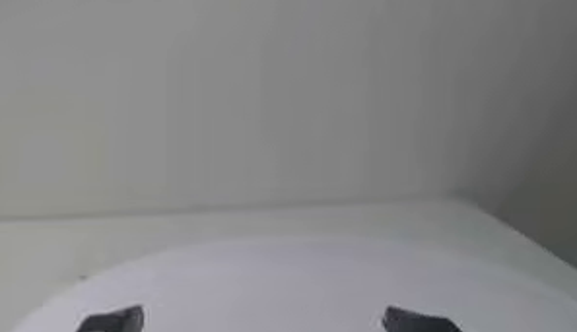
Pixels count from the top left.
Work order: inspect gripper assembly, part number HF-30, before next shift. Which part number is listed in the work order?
The part number listed in the work order is HF-30.
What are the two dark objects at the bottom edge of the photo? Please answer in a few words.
Gripper fingertips
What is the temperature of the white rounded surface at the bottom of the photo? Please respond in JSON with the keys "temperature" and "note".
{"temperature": null, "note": "The temperature cannot be determined from the photo."}
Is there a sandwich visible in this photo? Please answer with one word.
No
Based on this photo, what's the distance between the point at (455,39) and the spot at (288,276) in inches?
roughly 12.5 inches
